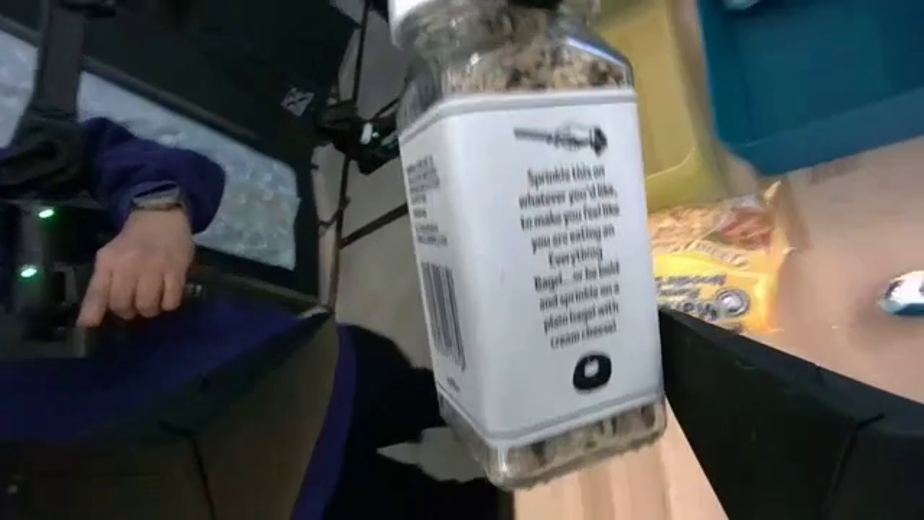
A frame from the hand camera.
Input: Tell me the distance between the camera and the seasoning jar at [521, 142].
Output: About 8.3 centimeters from the camera.
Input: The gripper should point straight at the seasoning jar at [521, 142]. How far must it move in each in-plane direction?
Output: Move 0.0 centimeters right and 4.6 centimeters up.
